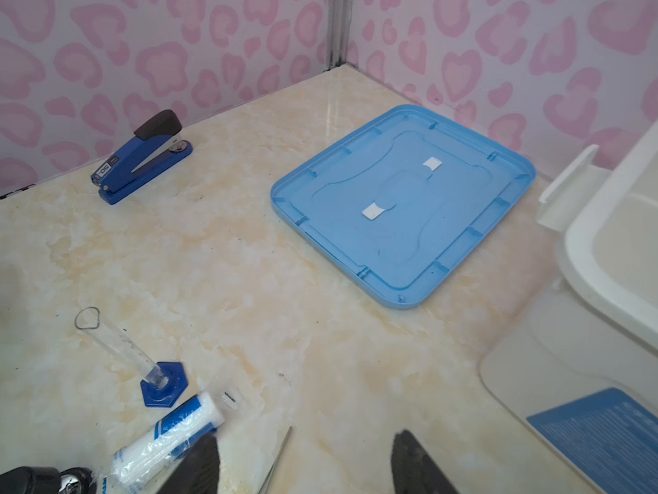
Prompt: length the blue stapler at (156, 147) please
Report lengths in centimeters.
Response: Roughly 14.3 centimeters.

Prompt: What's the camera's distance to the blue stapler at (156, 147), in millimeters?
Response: I'd say 447 millimeters.

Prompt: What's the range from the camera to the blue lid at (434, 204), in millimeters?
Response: The camera is 417 millimeters from the blue lid at (434, 204).

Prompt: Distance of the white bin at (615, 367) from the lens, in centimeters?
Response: That's 17.1 centimeters.

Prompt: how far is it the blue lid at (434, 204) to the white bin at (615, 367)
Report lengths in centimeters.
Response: About 28.1 centimeters apart.

